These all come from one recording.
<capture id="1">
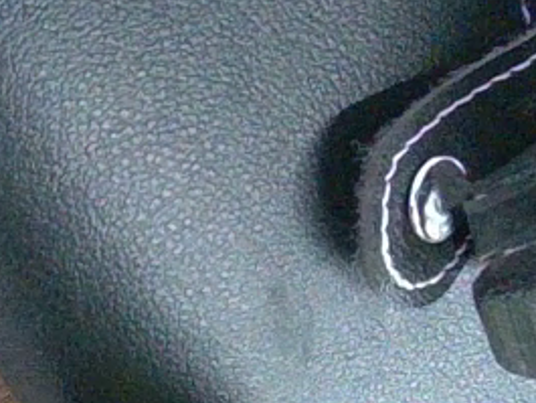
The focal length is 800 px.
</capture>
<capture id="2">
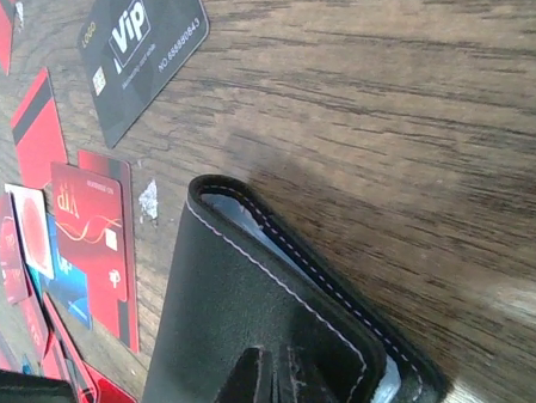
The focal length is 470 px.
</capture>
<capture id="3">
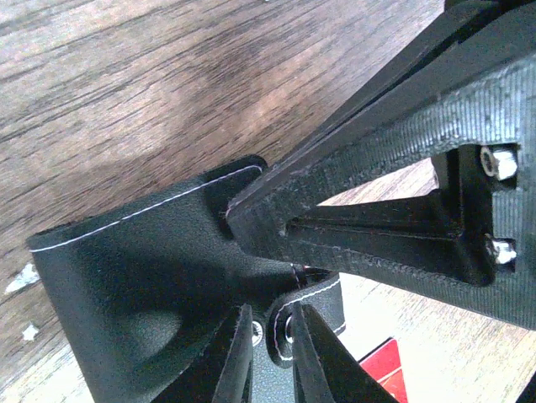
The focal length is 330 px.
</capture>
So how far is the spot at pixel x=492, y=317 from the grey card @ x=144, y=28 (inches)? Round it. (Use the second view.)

About 5 in

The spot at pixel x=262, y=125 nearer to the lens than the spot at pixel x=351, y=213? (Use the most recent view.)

No

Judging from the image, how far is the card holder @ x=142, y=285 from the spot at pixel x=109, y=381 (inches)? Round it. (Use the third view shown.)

About 1 in

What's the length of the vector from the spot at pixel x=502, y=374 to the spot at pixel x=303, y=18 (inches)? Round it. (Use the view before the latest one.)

About 3 in

